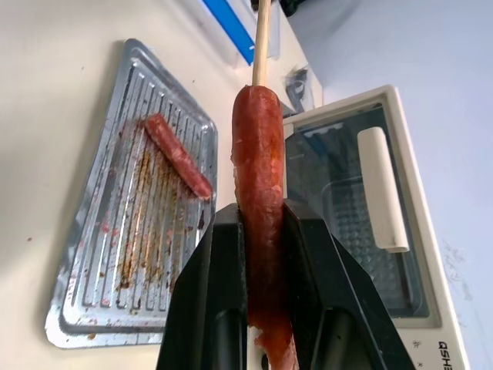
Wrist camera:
(1) Would panning the wrist camera slightly left bring the sausage nearer the image centre?
Solution: yes
(2) Which way should the camera turn, right or left, for the tray located at 141,223 to still be visible after whatever is at the centre of the current view has left the frame?
Solution: left
